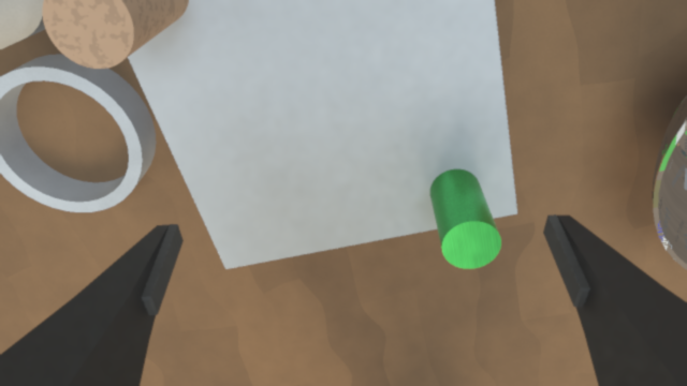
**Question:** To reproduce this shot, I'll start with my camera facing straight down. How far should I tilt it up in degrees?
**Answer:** 30

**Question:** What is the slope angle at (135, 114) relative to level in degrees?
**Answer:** 90

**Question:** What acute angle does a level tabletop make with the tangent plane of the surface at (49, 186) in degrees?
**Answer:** 90

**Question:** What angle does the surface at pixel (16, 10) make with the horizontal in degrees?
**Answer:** 71

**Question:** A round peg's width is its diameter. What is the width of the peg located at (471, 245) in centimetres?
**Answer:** 2.4

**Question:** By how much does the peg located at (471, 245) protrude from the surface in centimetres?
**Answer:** 4.6

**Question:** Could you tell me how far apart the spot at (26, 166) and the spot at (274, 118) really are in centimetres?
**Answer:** 18.0

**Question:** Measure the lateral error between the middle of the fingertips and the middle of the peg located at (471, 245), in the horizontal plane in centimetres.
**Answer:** 7.5

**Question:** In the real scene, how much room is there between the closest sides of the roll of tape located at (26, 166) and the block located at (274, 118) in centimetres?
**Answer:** 3.6

